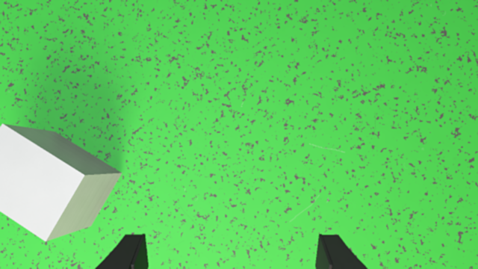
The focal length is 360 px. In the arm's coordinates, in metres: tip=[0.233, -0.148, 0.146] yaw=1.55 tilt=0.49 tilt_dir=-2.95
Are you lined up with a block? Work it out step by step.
Block: pixel (51, 181)
Going straight down, the gripper lands at: (254, 203)
Gap right in the picture ≈ -0.148 m
Gap up in the picture ≈ 0.020 m
Picture right, in the arm's axes = (cos(yaw), sin(yaw)) = (cos(1.55), sin(1.55)) = (0.021, 1.000)
Picture up, in the arm's axes = (-sin(yaw), cos(yaw)) = (-1.000, 0.021)
Move = gap right × picture right + gap up × picture up = -0.148 × (0.021, 1.000) + 0.020 × (-1.000, 0.021) = (-0.023, -0.148) m
Target = tip + move = (0.233, -0.148) + (-0.023, -0.148) = (0.210, -0.296) m
Distance to move = √((-0.023)² + (-0.148)²) = 0.150 m
Lined up (within 0.02 m)? 0.150 ≥ 0.02, so no
